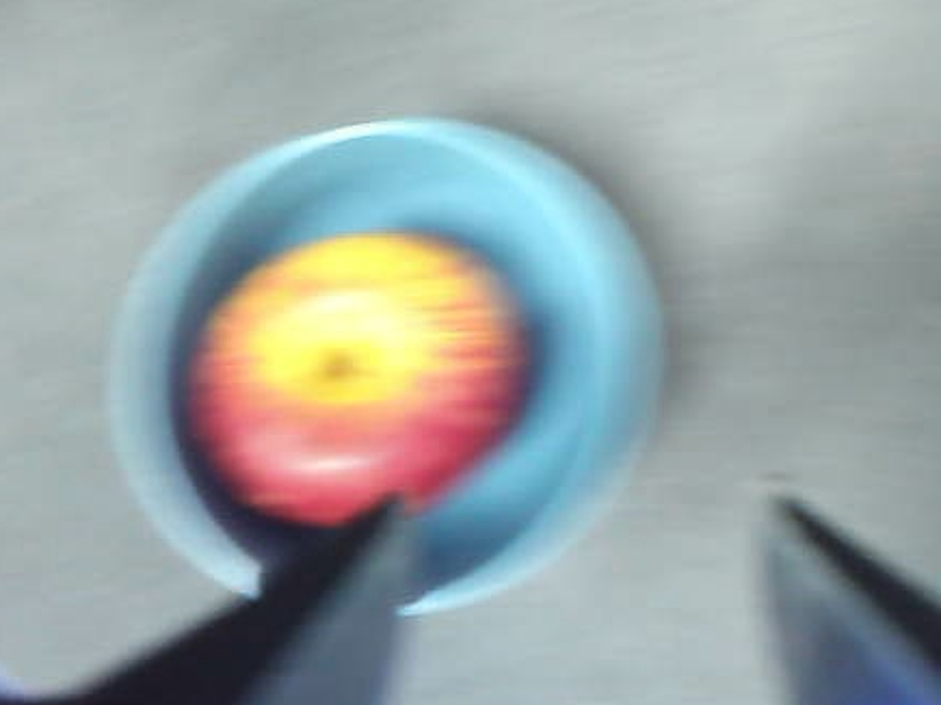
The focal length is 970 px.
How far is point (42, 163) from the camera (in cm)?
28.6
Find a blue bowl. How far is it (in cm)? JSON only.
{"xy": [479, 189], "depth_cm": 26.4}
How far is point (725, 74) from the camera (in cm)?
30.3
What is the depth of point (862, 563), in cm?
10.9
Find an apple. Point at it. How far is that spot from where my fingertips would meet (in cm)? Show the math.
Where the fingertips would meet: at (593, 515), depth ~ 13.4 cm
Apple: at (358, 368), depth ~ 22.4 cm
Ahead = object depth - fingertip depth = 22.4 - 13.4 = 9.0 cm
Right of the fingertips ~ -5.4 cm
Down from the fingertips ~ -1.6 cm
Total distance = sqrt(ahead**2 + right**2 + down**2) = sqrt(9.0**2 + (-5.4)**2 + (-1.6)**2) = 10.6 cm
